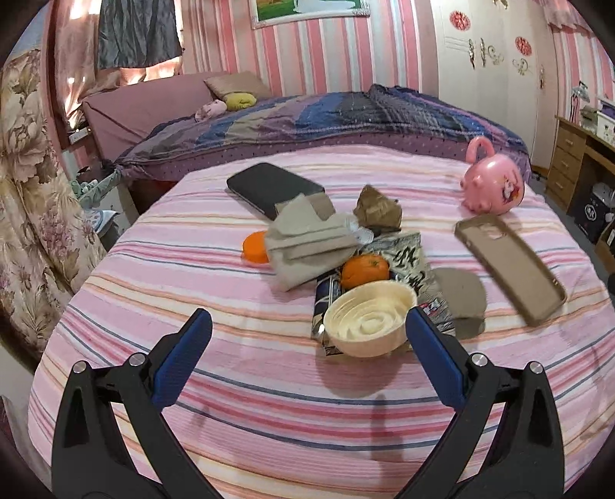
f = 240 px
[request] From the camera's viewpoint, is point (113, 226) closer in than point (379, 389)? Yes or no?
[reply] no
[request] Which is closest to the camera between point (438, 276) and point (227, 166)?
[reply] point (438, 276)
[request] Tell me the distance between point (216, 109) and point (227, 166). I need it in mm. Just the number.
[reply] 1391
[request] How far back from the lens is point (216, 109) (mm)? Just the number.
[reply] 1435
